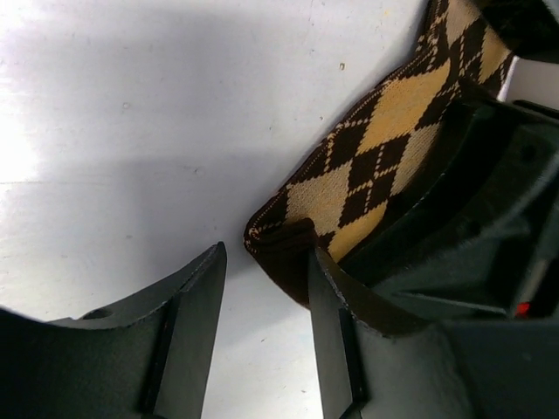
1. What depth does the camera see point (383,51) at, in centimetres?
About 15.1 cm from the camera.
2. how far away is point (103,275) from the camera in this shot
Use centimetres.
It's 13.1 cm away.
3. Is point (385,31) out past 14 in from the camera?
No.
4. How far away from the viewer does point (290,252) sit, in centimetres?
15.1 cm from the camera.
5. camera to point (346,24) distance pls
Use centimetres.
Point (346,24) sits about 13.7 cm away.
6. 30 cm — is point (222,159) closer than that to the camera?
Yes.
